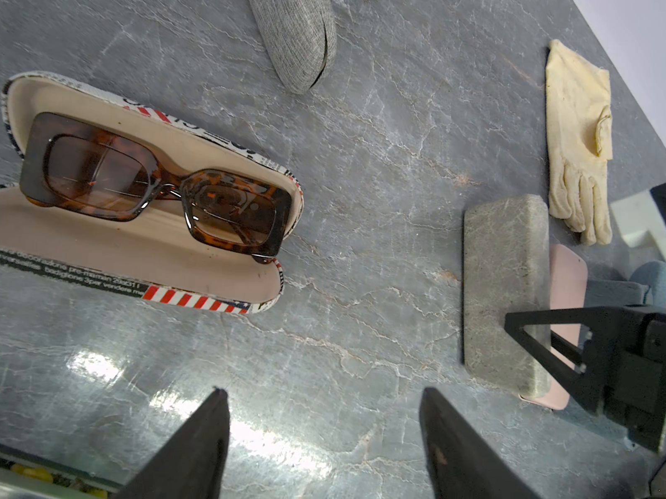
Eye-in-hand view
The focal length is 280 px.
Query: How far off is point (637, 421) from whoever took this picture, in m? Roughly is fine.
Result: In camera coordinates, point (637, 421) has a depth of 0.17 m.
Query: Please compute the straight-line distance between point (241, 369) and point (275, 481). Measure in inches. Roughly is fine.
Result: From point (241, 369) to point (275, 481) it is 3 in.
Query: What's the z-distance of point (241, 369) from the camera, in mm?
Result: Point (241, 369) lies at roughly 204 mm from the camera.
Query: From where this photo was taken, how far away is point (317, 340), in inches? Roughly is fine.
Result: The camera is separated from point (317, 340) by 9 in.
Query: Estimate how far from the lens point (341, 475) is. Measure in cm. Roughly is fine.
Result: The estimated depth of point (341, 475) from the camera is 24 cm.
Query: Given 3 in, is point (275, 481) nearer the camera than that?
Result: No
